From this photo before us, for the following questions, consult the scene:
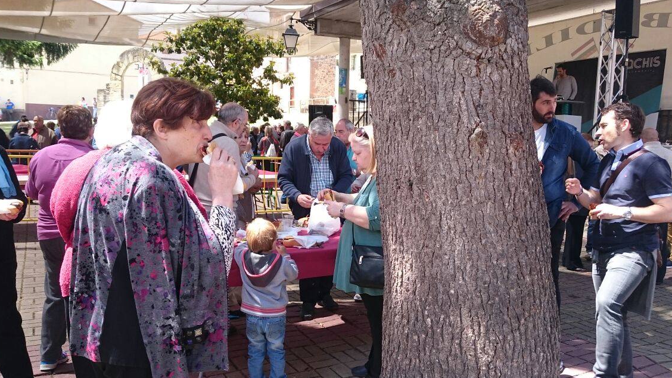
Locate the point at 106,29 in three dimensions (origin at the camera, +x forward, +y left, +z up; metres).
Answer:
(13.93, 5.48, 3.81)

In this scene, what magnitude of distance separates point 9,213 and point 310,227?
204 centimetres

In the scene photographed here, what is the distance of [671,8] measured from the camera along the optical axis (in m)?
12.2

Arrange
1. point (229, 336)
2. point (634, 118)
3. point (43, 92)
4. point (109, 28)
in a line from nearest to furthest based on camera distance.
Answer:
point (634, 118), point (229, 336), point (109, 28), point (43, 92)

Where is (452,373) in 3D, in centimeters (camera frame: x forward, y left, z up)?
(202, -42, -66)

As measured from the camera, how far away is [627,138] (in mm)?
3508

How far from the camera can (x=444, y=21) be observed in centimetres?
188

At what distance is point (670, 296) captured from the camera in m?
6.26

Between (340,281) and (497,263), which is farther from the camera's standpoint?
(340,281)

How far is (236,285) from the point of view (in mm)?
3917

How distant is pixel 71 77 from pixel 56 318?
189ft

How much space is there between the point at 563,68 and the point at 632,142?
1169 cm

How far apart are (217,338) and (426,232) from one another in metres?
0.84

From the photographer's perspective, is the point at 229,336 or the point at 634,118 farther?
the point at 229,336

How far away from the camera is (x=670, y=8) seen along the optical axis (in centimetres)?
1220

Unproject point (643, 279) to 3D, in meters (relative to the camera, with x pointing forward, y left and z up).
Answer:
(3.40, -1.87, -0.55)

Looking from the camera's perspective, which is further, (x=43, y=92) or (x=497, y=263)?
(x=43, y=92)

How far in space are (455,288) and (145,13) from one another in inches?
485

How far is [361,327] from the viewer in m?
5.15

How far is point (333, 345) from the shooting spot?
472 cm

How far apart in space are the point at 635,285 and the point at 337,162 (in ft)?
10.0

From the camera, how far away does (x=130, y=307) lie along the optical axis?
1899 millimetres

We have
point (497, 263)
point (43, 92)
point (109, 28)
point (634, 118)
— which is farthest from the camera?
point (43, 92)
